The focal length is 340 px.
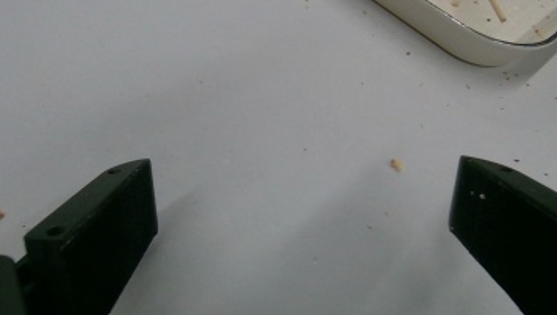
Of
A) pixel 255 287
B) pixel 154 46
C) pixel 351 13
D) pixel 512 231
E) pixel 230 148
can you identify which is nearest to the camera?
pixel 512 231

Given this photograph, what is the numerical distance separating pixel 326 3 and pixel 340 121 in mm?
76

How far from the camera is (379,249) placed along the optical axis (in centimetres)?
11.2

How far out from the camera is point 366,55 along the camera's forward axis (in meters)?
0.159

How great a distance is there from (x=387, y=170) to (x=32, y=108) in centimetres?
13.4

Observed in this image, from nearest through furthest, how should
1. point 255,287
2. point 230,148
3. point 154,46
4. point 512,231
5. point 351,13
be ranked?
point 512,231 < point 255,287 < point 230,148 < point 154,46 < point 351,13

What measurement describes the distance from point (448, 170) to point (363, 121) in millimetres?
37

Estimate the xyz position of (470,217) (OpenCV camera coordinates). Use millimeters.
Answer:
(48, 15, 87)

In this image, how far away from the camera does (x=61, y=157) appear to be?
4.50 inches

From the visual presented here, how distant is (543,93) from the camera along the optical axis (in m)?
0.160

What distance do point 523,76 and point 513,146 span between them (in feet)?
0.152

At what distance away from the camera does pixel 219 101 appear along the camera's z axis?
0.442 feet

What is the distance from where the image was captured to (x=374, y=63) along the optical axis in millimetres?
156

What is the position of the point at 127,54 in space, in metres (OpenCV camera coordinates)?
(-0.064, -0.044, 0.142)

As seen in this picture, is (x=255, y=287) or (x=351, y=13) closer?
(x=255, y=287)

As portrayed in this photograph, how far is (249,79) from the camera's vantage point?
142mm

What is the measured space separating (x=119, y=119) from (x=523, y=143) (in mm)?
162

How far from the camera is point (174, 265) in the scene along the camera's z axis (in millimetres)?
101

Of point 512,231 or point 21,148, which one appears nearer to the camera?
point 512,231

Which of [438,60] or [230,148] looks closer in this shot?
[230,148]

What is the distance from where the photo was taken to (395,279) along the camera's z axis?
0.107 metres

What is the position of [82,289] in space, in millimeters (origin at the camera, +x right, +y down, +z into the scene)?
(-35, 24, 59)

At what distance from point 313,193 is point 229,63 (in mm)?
68
